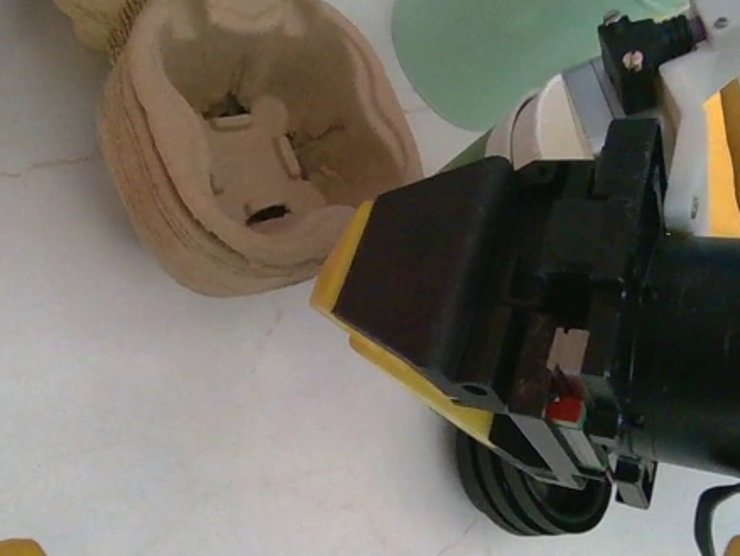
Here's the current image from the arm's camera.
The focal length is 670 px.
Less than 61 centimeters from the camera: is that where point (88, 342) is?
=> Yep.
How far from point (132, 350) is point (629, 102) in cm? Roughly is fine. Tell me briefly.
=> 21 centimeters
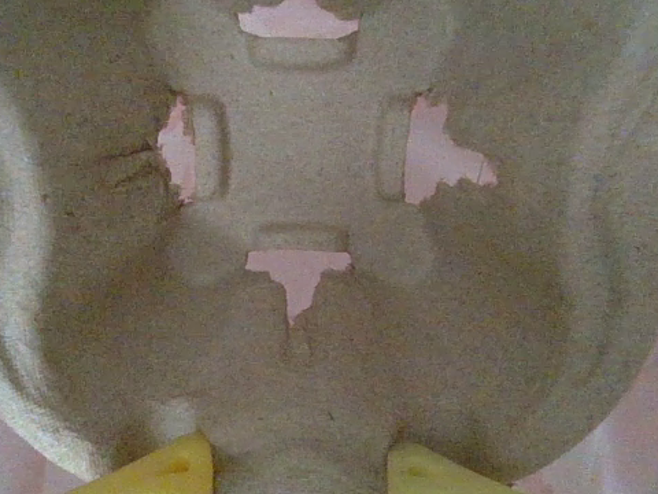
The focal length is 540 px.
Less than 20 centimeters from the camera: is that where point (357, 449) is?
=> Yep.
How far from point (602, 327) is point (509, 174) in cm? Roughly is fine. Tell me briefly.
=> 3 centimeters
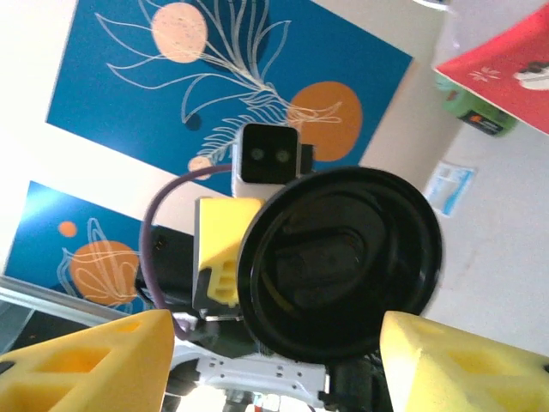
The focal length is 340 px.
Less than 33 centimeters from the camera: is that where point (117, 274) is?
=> Nope.
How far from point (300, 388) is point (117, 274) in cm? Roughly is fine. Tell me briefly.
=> 49 centimeters
